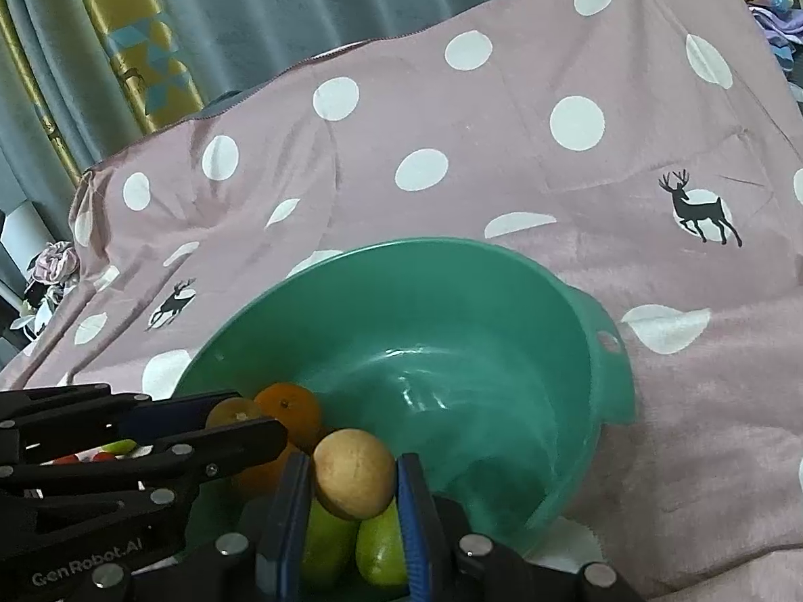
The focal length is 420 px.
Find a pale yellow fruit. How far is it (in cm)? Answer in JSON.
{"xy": [354, 472], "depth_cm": 10.7}
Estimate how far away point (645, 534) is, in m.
0.143
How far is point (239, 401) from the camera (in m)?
0.168
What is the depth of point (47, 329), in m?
0.562
